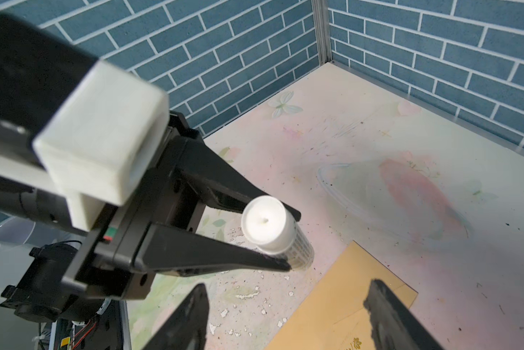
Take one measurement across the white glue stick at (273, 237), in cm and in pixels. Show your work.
Real size ≈ 2.2 cm
Edges: (259, 249), (295, 220)
Apparent size = √((295 - 259)² + (249 - 220)²) = 46 px
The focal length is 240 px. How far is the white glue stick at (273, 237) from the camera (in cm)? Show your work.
Distance = focal length · real size / apparent size = 240 · 2.2 / 46 = 11.5 cm
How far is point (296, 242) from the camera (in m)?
0.130
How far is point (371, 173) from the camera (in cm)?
48.5
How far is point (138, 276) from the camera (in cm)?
14.2
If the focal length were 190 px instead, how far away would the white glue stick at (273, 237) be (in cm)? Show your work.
Distance = focal length · real size / apparent size = 190 · 2.2 / 46 = 9.1 cm
